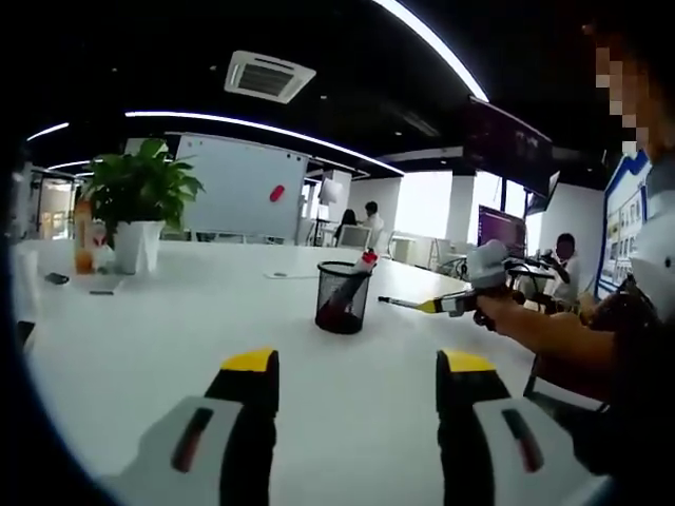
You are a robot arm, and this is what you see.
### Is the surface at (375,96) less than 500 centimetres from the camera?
yes

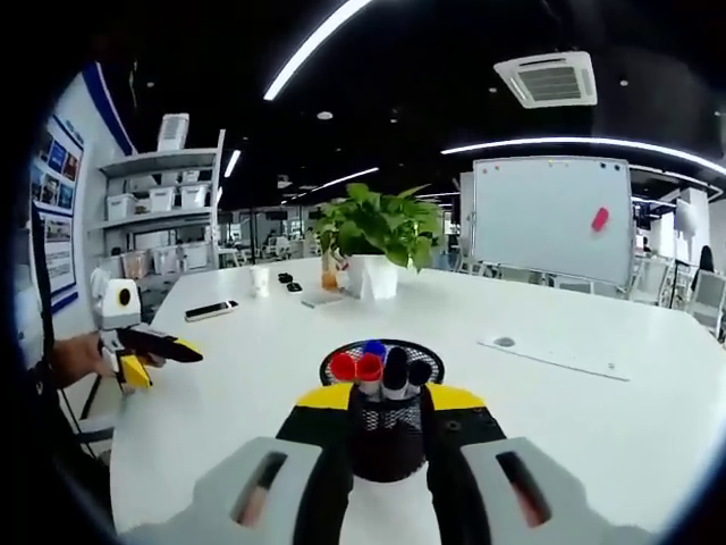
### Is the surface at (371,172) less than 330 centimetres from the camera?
no

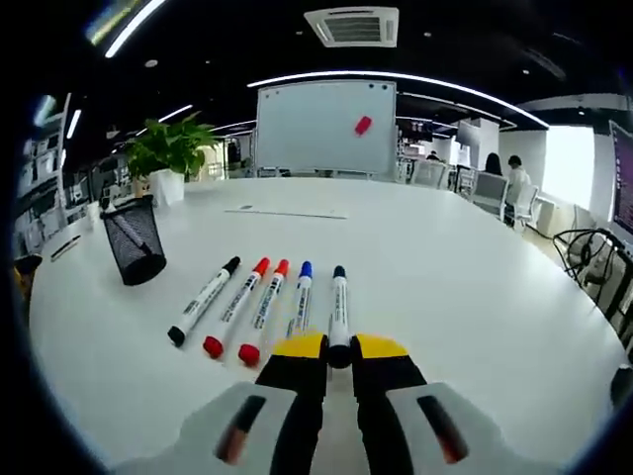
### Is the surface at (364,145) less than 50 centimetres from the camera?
no

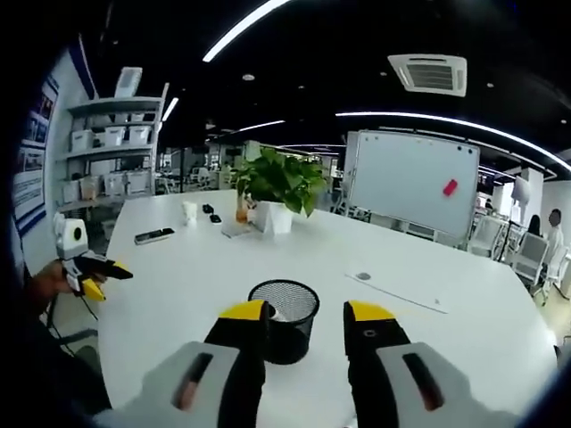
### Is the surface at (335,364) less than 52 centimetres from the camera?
yes

